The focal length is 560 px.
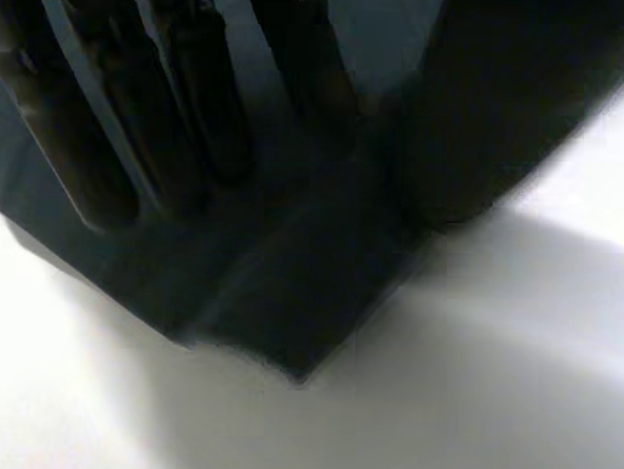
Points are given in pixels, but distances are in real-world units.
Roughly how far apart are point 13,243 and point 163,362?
0.097 meters

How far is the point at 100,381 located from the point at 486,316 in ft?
0.313

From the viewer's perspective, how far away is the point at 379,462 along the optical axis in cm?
10.8

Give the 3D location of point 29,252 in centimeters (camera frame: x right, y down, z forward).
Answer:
(-9.9, 0.6, 18.9)

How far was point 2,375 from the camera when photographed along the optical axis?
0.153 metres

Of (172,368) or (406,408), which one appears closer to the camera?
(406,408)

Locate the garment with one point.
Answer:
[294,288]

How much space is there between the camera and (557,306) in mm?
122

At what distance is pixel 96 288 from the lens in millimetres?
166

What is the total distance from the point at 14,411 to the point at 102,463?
0.117ft

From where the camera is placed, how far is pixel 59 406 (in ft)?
0.453

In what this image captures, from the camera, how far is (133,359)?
14.3 cm

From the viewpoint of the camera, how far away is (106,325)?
6.04 inches

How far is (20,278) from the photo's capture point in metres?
0.179

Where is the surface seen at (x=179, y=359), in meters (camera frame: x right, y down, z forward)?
(-0.034, 0.032, 0.140)

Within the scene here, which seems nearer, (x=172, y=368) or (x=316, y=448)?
(x=316, y=448)
